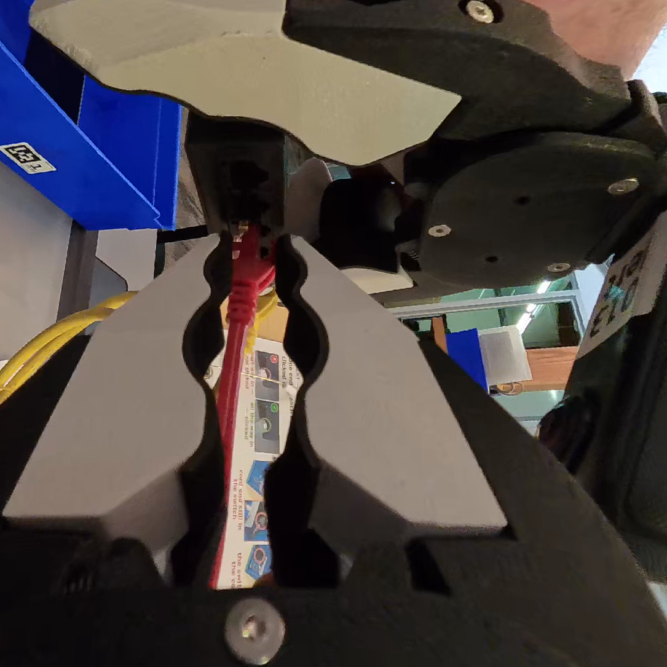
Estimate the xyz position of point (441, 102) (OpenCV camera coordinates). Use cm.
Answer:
(2.2, -5.0, 10.6)

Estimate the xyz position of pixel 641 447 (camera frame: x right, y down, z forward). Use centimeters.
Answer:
(5.5, 2.0, 10.4)

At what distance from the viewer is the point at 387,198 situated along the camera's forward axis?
0.598 ft

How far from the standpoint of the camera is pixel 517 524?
71 millimetres

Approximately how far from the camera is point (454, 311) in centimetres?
432.3

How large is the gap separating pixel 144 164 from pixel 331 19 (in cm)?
50.6

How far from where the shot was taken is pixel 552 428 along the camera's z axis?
127mm

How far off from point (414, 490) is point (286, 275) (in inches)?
2.66

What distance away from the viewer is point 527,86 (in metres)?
0.10

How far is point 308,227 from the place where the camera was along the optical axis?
7.48 inches

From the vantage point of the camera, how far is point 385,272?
0.18 metres

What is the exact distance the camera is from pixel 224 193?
131mm

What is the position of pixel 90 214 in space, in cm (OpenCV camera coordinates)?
(-25.3, -12.5, 46.7)

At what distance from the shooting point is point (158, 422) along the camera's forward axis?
0.246 ft
